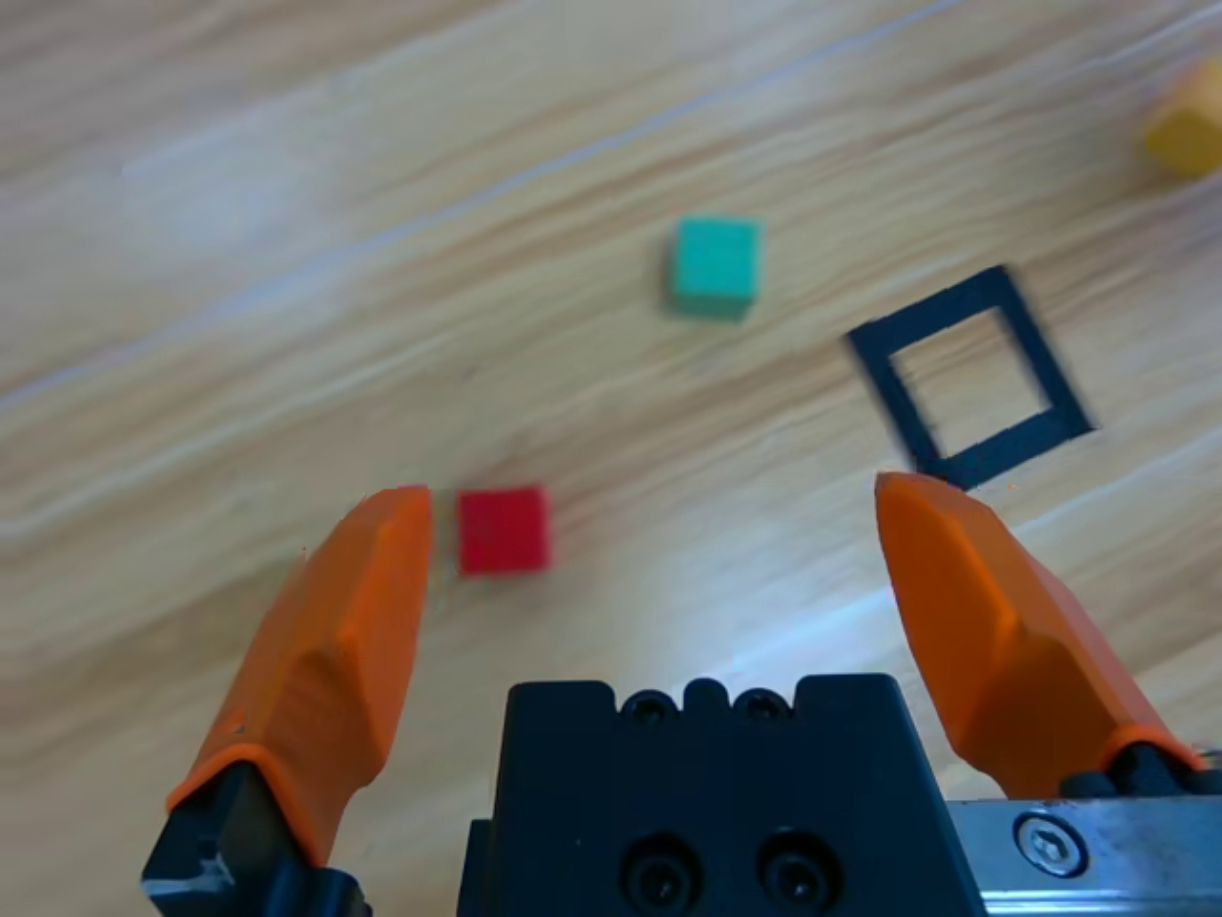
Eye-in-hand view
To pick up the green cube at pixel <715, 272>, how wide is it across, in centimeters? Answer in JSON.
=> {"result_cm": 4.3}
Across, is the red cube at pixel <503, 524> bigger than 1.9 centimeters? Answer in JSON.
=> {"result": true}
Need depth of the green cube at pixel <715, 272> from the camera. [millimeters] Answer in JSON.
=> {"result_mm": 366}
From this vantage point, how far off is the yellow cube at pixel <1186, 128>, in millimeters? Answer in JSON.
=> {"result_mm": 392}
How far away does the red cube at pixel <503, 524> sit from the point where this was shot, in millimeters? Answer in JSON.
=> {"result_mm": 367}
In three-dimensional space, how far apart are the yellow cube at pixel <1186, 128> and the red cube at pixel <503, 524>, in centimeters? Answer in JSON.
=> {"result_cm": 41.2}
